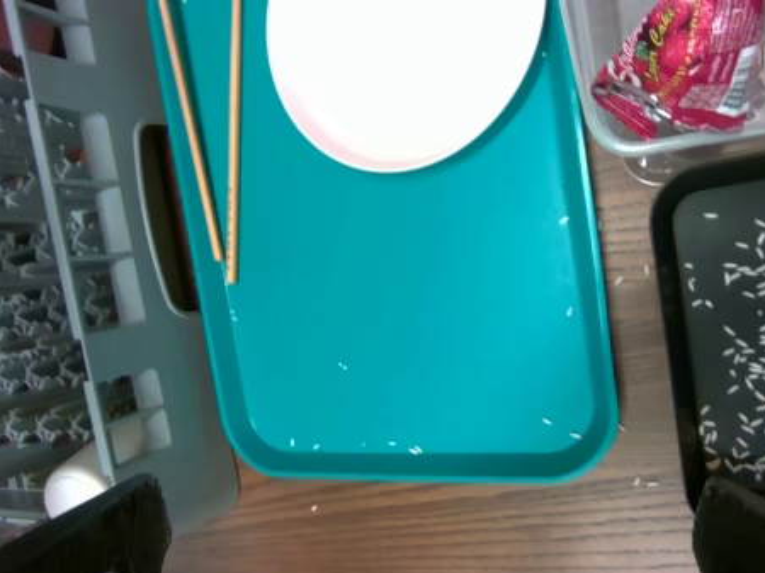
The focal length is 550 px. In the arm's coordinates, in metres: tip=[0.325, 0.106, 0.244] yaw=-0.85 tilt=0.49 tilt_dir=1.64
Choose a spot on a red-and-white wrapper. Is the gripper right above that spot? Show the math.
Red-and-white wrapper: pixel (680, 82)
Going straight down, the gripper lands at: (595, 310)
Offset right in the image ≈ 0.037 m
Offset up in the image ≈ 0.103 m
Image right, in the arm's axes = (cos(yaw), sin(yaw)) = (cos(-0.85), sin(-0.85)) = (0.660, -0.751)
Image up, in the arm's axes = (-sin(yaw), cos(yaw)) = (0.751, 0.660)
Move = offset right · image right + offset up · image up = 0.037 · (0.660, -0.751) + 0.103 · (0.751, 0.660) = (0.102, 0.040) m
Goal = tip + move = (0.325, 0.106) + (0.102, 0.040) = (0.427, 0.146) m
Distance to move = √(0.102² + 0.040²) = 0.110 m
Lined up (within 0.02 m)? 0.110 ≥ 0.02, so no
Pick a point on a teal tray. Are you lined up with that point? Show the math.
Teal tray: pixel (408, 337)
Going straight down, the gripper lands at: (595, 310)
Offset right in the image ≈ -0.122 m
Offset up in the image ≈ -0.027 m
Image right, in the arm's axes = (cos(yaw), sin(yaw)) = (cos(-0.85), sin(-0.85)) = (0.660, -0.751)
Image up, in the arm's axes = (-sin(yaw), cos(yaw)) = (0.751, 0.660)
Move = offset right · image right + offset up · image up = -0.122 · (0.660, -0.751) + (-0.027) · (0.751, 0.660) = (-0.101, 0.074) m
Goal = tip + move = (0.325, 0.106) + (-0.101, 0.074) = (0.224, 0.180) m
Distance to move = √((-0.101)² + 0.074²) = 0.125 m
Lined up (within 0.02 m)? 0.125 ≥ 0.02, so no
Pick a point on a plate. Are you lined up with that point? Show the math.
Plate: pixel (396, 73)
Going straight down, the gripper lands at: (595, 310)
Offset right in the image ≈ -0.128 m
Offset up in the image ≈ 0.143 m
Image right, in the arm's axes = (cos(yaw), sin(yaw)) = (cos(-0.85), sin(-0.85)) = (0.660, -0.751)
Image up, in the arm's axes = (-sin(yaw), cos(yaw)) = (0.751, 0.660)
Move = offset right · image right + offset up · image up = -0.128 · (0.660, -0.751) + 0.143 · (0.751, 0.660) = (0.023, 0.191) m
Goal = tip + move = (0.325, 0.106) + (0.023, 0.191) = (0.348, 0.297) m
Distance to move = √(0.023² + 0.191²) = 0.192 m
Lined up (within 0.02 m)? 0.192 ≥ 0.02, so no
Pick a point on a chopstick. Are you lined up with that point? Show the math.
Chopstick: pixel (213, 220)
Going straight down, the gripper lands at: (595, 310)
Offset right in the image ≈ -0.286 m
Offset up in the image ≈ 0.052 m
Image right, in the arm's axes = (cos(yaw), sin(yaw)) = (cos(-0.85), sin(-0.85)) = (0.660, -0.751)
Image up, in the arm's axes = (-sin(yaw), cos(yaw)) = (0.751, 0.660)
Move = offset right · image right + offset up · image up = -0.286 · (0.660, -0.751) + 0.052 · (0.751, 0.660) = (-0.150, 0.249) m
Goal = tip + move = (0.325, 0.106) + (-0.150, 0.249) = (0.175, 0.355) m
Distance to move = √((-0.150)² + 0.249²) = 0.291 m
Lined up (within 0.02 m)? 0.291 ≥ 0.02, so no
